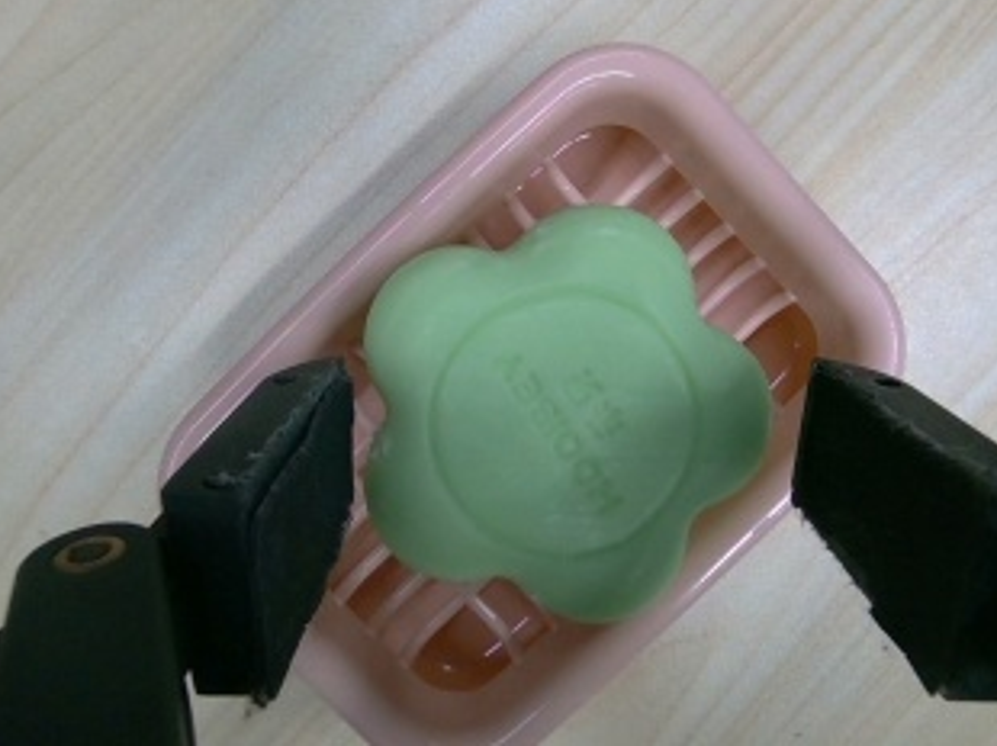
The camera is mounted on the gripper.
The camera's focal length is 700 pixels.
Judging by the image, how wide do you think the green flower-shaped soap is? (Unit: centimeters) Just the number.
5.6
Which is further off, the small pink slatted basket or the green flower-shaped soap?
small pink slatted basket
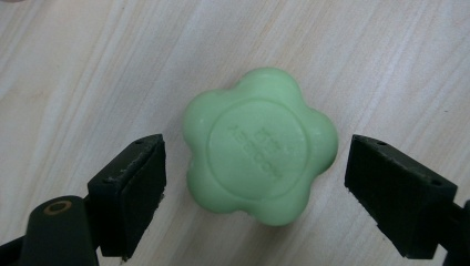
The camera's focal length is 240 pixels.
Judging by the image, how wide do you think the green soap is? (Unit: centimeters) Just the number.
6.1
